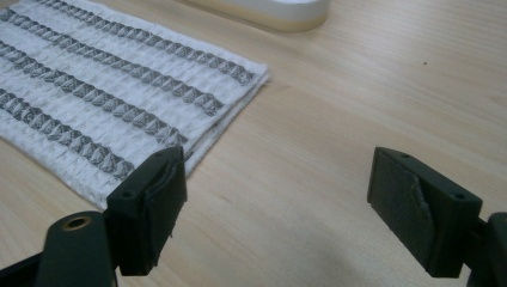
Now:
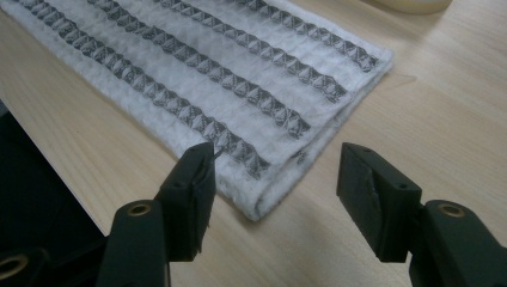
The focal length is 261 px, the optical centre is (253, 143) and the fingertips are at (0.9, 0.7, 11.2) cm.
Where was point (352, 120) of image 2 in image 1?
[230, 129]
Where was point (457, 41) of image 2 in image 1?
[329, 50]
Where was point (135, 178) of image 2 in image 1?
[27, 209]
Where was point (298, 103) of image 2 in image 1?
[179, 120]
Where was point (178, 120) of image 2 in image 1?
[69, 150]
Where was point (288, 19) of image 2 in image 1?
[180, 49]
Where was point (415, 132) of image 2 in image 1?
[286, 132]
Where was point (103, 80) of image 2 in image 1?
[2, 124]
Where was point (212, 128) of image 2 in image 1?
[98, 153]
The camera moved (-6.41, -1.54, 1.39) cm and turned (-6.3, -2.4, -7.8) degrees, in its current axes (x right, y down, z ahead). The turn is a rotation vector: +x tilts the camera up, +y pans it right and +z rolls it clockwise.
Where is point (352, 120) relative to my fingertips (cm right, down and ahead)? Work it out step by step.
Match in image 1: (230, 129)
Lens distortion: small
With the camera's turn undone = (230, 129) rotated by (6.3, 2.4, 7.8) degrees = (245, 98)
Disparity in x = 245 − 352 = -107 px
Pixels from centre = 245 − 253 = -8 px
Depth = (focal length × move right − pixels from centre × move ahead) / disparity = (261 × (-6.41) − (-8) × 1.39) / (-107) = (-1673.01 − (-11.12)) / (-107) = -1661.89 / (-107) = 15.5 cm
Right of the camera = (x − centre x) × depth / focal length = (352 − 253) × 15.5 / 261 = 5.9 cm
Down from the camera = (y − centre y) × depth / focal length = (120 − 143) × 15.5 / 261 = -1.4 cm
From the fingertips = (right, down, depth) − fingertips = (5.9, -1.4, 15.5) − (0.9, 0.7, 11.2) = (5.0, -2.1, 4.3) cm
Between the fingers? no
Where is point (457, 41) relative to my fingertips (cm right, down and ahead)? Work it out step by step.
Match in image 1: (329, 50)
Lens distortion: small
With the camera's turn undone = (329, 50) rotated by (6.3, 2.4, 7.8) degrees = (359, 28)
Disparity in x = 359 − 457 = -98 px
Pixels from centre = 359 − 253 = 106 px
Depth = (focal length × move right − pixels from centre × move ahead) / disparity = (261 × (-6.41) − 106 × 1.39) / (-98) = (-1673.01 − 147.34) / (-98) = -1820.35 / (-98) = 18.6 cm
Right of the camera ≈ 14.7 cm
Down from the camera ≈ -7.4 cm
From the fingertips = (right, down, depth) − fingertips = (14.7, -7.4, 18.6) − (0.9, 0.7, 11.2) = (13.8, -8.1, 7.4) cm
Between the fingers? no
